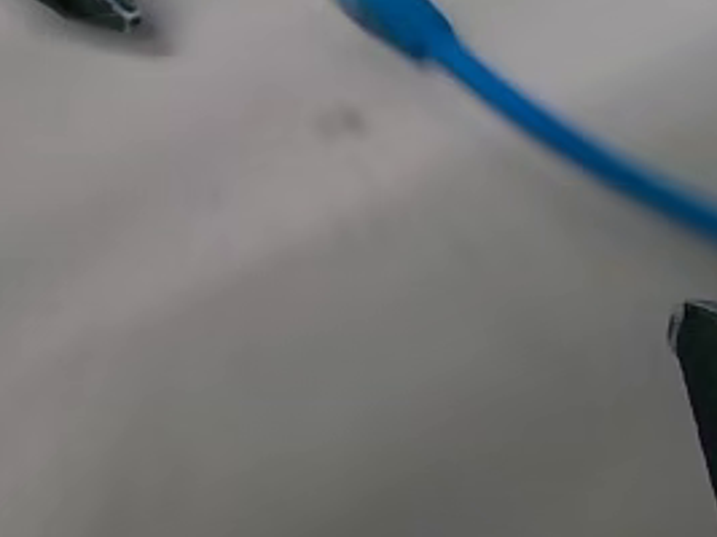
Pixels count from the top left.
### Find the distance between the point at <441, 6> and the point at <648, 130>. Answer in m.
0.054 m.

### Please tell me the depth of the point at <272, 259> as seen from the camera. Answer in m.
0.175 m.

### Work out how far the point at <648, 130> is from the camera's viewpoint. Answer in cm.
18.0 cm.

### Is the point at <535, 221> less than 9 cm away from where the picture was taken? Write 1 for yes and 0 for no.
0

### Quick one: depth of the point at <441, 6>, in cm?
21.2 cm.

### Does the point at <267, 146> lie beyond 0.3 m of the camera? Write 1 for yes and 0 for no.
0

